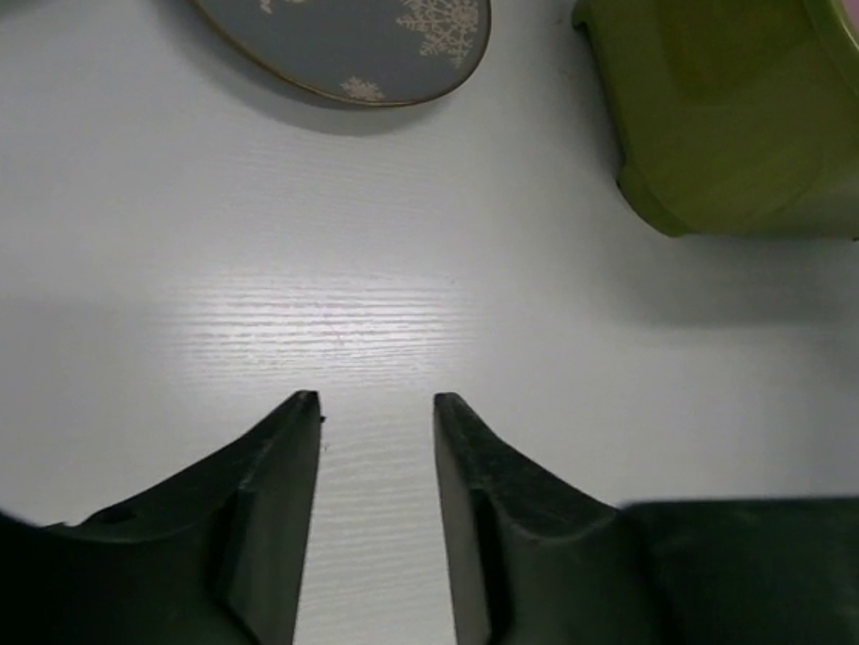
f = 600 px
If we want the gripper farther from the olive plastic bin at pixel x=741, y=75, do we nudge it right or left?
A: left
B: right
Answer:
A: left
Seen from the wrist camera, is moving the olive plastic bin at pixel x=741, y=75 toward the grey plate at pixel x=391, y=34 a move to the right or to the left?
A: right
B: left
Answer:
B: left
